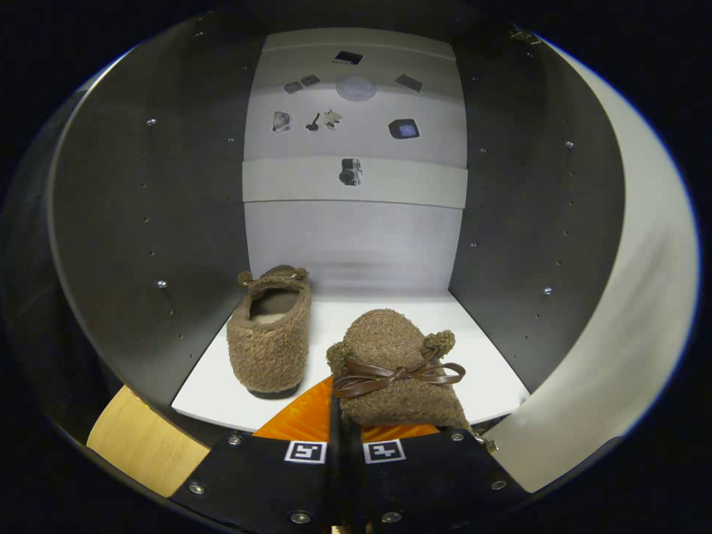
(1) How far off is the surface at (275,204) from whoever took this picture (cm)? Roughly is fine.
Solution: I'd say 33 centimetres.
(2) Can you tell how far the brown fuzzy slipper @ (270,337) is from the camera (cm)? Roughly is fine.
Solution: The camera is 15 centimetres from the brown fuzzy slipper @ (270,337).
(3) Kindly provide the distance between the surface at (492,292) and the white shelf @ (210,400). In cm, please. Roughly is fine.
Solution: Roughly 33 centimetres.
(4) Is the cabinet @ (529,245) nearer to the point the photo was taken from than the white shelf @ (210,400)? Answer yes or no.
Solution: no
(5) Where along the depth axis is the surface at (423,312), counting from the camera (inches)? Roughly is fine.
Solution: It's 13 inches away.
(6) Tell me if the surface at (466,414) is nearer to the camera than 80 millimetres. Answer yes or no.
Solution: no
